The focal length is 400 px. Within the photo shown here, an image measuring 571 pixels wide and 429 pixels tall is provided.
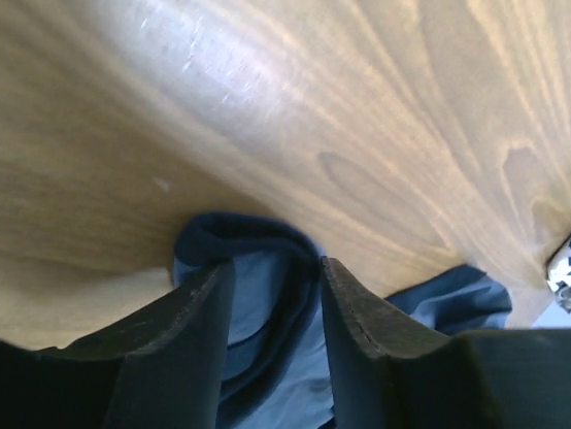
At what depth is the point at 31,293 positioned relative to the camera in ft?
0.39

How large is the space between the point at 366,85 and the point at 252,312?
0.10 metres

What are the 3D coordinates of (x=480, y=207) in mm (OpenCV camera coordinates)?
(132, -5, 269)

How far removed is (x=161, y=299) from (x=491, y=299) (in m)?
0.29

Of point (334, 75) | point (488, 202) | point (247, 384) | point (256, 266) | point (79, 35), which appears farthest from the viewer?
point (488, 202)

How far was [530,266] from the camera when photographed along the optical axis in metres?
0.43

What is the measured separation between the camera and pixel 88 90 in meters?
0.10

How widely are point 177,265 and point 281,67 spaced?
0.242 feet

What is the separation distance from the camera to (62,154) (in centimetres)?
10.3

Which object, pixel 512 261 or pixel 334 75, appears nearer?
pixel 334 75

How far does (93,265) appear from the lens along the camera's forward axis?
0.412 feet

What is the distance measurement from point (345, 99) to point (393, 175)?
57mm

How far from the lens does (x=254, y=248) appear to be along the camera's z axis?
0.15 m

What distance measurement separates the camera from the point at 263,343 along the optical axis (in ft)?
0.62

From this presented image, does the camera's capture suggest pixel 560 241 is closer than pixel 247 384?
No

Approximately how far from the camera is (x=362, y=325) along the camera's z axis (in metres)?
0.08

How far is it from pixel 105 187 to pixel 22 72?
3.5cm

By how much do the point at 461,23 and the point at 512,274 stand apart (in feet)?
1.10

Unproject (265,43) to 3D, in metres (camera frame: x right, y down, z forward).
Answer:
(-0.006, -0.049, 0.117)

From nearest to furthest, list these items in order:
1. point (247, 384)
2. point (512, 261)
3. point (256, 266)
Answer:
point (256, 266) < point (247, 384) < point (512, 261)

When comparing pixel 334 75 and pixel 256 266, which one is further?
pixel 256 266

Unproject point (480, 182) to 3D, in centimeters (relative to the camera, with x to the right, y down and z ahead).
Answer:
(12.1, -2.0, 24.6)

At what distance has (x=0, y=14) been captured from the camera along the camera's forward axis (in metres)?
0.08
